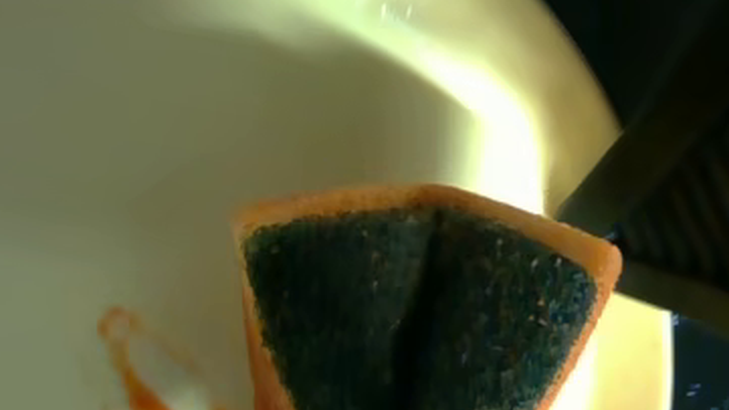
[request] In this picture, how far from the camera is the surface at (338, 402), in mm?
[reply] 81 mm
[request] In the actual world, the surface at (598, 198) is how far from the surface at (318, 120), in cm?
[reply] 5.3 cm
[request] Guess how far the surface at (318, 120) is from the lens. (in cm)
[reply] 12.2 cm
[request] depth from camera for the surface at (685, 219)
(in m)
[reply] 0.100 m
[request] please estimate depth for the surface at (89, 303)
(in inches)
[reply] 4.3 in
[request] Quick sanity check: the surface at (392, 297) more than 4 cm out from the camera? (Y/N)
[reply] Y
